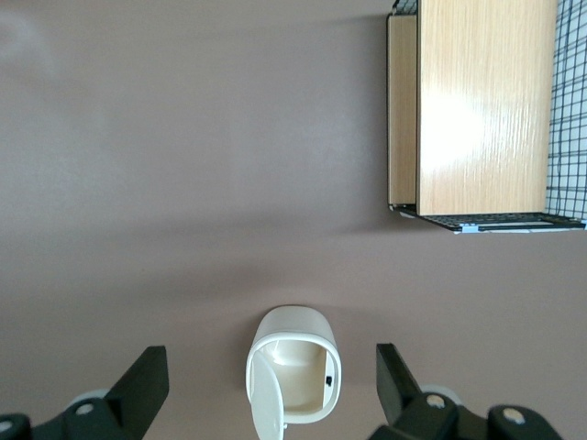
Input: How far ahead of your fingertips is the lid, counting only the way the gripper faces (millimetres)? Roughly is fine.
Output: 299
Input: What's the sideways correction so the jaws line up with the lid (millimetres)? Roughly is fine. Use signs: + is right.
Output: -34
Input: Up or down, and how much, to bring the fingers in line with the lid in the wrist camera picture (millimetres)? Roughly is fine. Positive means down.
Output: 220
